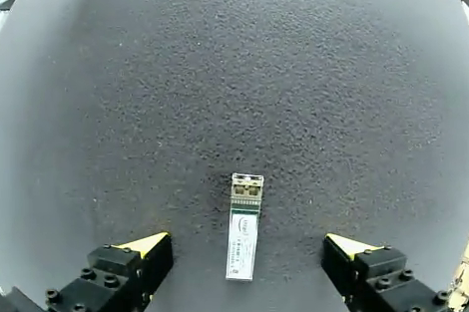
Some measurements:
With the gripper opened to 3 centimetres, will the module fit between the fingers? yes
